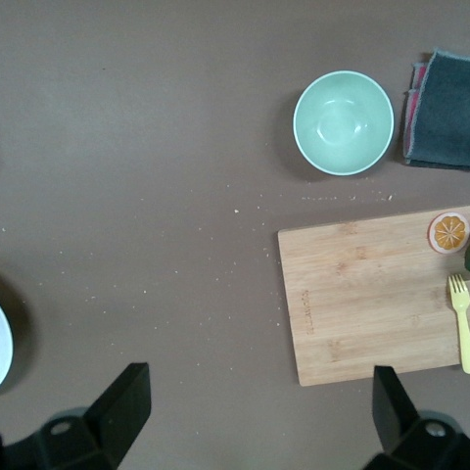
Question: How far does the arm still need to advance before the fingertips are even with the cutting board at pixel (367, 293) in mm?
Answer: The cutting board at pixel (367, 293) is 363 millimetres ahead.

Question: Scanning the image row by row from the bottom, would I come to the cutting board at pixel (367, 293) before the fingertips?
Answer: No.

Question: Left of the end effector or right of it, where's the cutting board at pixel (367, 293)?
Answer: Looks like right.

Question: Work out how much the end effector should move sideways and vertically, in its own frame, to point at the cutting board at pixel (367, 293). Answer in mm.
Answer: The in-plane displacement from the gripper axis to the cutting board at pixel (367, 293) amounts to 123 millimetres right and 63 millimetres down.

